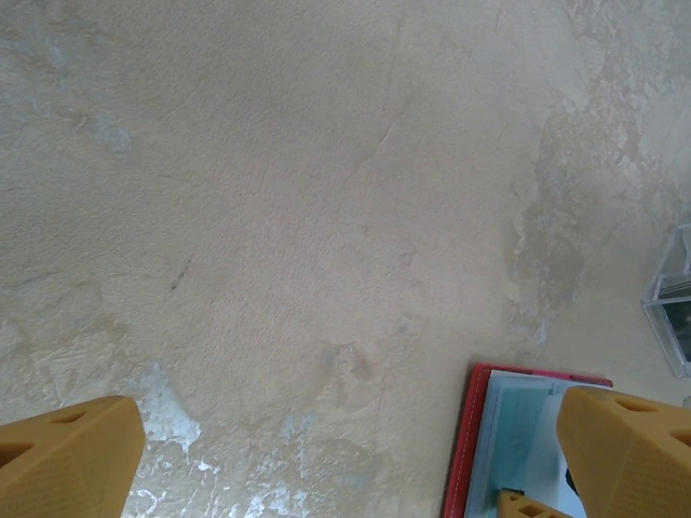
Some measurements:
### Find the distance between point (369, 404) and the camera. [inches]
Somewhere near 7.8 in.

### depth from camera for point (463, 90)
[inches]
Approximately 8.9 in.

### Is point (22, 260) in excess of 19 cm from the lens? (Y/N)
N

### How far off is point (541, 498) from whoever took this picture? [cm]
24.6 cm from the camera.

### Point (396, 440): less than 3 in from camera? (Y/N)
N

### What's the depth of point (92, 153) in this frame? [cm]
That's 13.7 cm.

